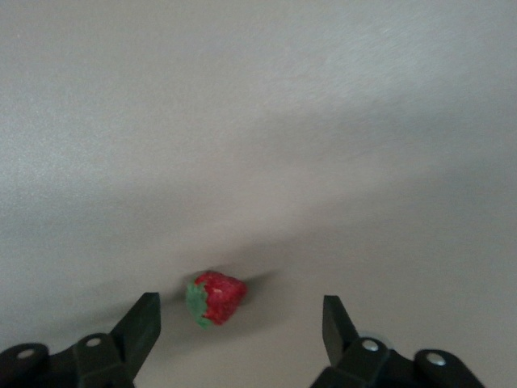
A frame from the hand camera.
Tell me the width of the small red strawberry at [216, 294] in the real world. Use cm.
My estimate is 3.0 cm.
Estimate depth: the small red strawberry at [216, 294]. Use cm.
It's roughly 17.5 cm from the lens.
